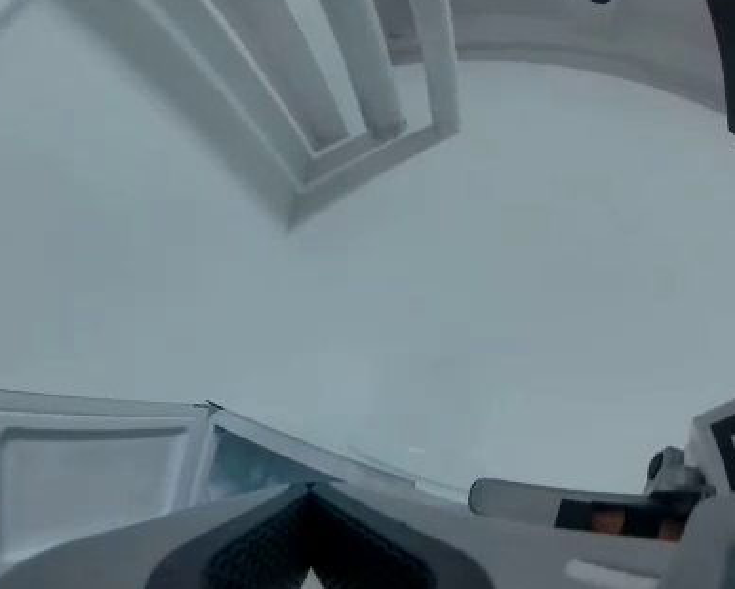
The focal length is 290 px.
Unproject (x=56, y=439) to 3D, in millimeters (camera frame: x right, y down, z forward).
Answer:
(-308, 132, 160)

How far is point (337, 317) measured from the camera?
2.616 feet

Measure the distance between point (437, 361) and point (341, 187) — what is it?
0.649 metres

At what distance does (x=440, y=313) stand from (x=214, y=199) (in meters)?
0.641

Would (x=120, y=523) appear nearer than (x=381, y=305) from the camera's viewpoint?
Yes

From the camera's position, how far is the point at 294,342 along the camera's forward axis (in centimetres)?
79.7

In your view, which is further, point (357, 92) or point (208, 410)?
point (357, 92)

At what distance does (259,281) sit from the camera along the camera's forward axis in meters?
0.854

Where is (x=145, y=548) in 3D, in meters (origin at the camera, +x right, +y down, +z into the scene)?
(-0.055, 0.063, 0.041)

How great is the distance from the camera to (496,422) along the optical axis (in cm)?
60.9

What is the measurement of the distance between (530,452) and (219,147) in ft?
3.428

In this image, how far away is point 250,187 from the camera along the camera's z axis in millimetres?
779

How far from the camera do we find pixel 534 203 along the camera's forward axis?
2.631 feet

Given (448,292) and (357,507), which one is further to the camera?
(448,292)

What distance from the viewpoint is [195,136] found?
0.577 metres

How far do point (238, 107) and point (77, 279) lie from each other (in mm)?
609

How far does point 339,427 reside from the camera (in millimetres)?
679

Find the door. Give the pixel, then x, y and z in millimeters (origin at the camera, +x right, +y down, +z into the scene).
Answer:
(71, 477), at (-315, 186, 168)
